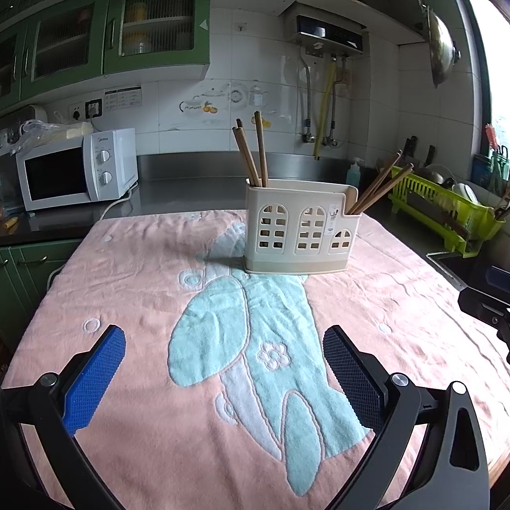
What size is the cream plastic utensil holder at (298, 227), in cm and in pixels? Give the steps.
Real span ≈ 15.8 cm
Edges: (301, 274), (304, 181)
Span in the image = sqrt((304 - 301)^2 + (274 - 181)^2) = 93 px
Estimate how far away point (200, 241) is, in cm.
50.4
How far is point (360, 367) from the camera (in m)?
0.074
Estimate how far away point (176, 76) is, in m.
0.803
